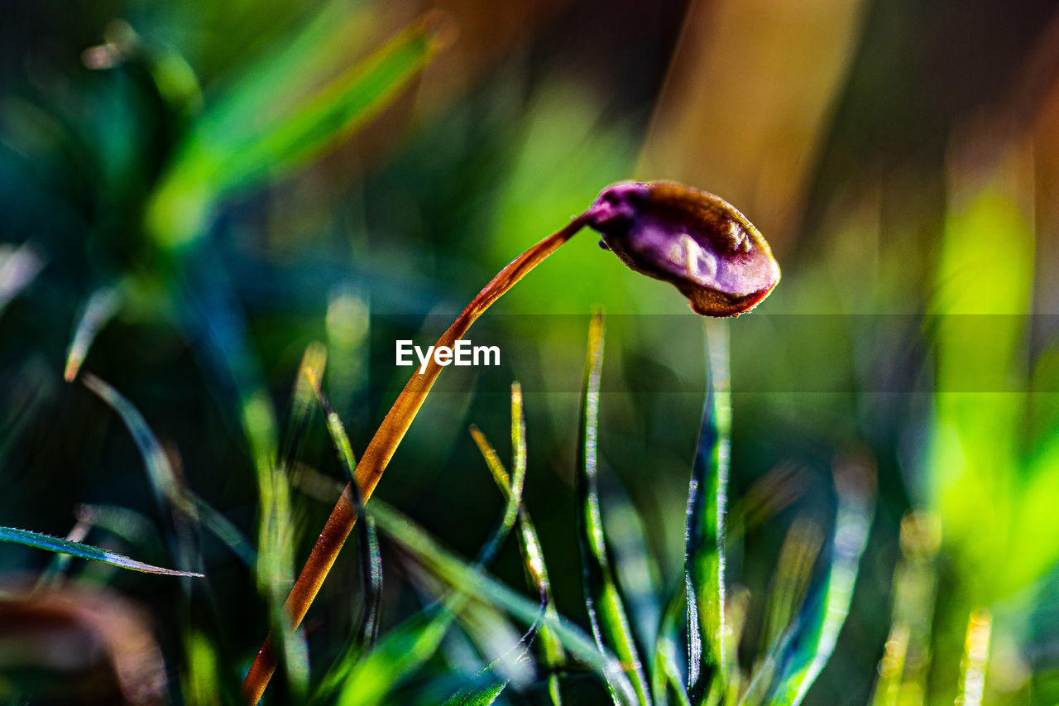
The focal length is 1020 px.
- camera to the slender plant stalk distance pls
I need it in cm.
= 2.2
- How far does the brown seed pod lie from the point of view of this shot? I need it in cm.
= 2.1
